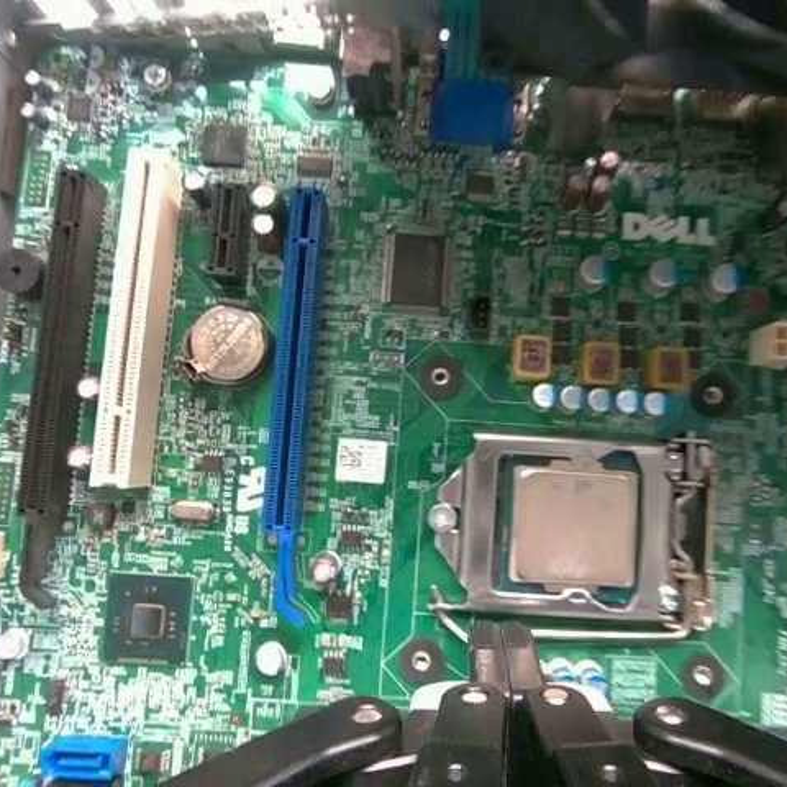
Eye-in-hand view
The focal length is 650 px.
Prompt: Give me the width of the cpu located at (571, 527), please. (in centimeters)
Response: My estimate is 3.2 centimeters.

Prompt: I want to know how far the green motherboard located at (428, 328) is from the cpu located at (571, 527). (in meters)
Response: Close to 0.065 meters.

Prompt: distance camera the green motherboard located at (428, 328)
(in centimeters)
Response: The camera is 17.6 centimeters from the green motherboard located at (428, 328).

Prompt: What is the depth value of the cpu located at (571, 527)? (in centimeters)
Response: I'd estimate 16.7 centimeters.

